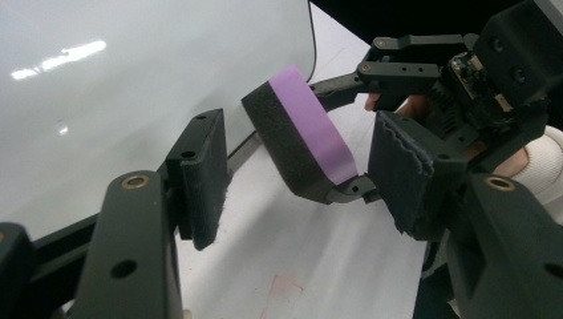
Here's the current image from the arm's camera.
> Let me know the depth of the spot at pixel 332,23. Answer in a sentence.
The distance from the camera to the spot at pixel 332,23 is 18.1 in.
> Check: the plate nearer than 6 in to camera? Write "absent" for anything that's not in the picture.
absent
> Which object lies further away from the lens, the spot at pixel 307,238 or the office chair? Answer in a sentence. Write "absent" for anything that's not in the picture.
absent
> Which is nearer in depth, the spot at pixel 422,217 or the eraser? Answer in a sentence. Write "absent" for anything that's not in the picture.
The spot at pixel 422,217 and the eraser differ in depth, and the closer of them is the spot at pixel 422,217.
